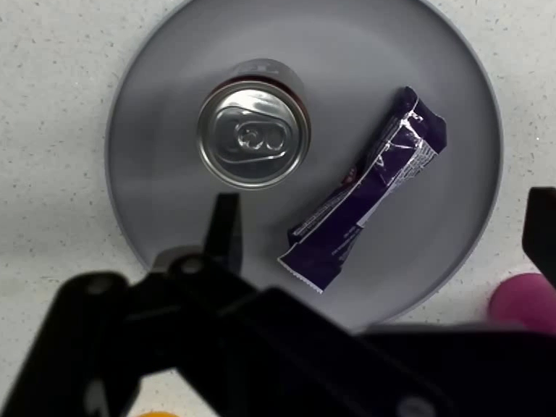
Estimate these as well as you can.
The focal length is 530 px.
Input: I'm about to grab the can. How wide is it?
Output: 54 millimetres
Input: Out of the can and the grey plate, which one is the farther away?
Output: the grey plate
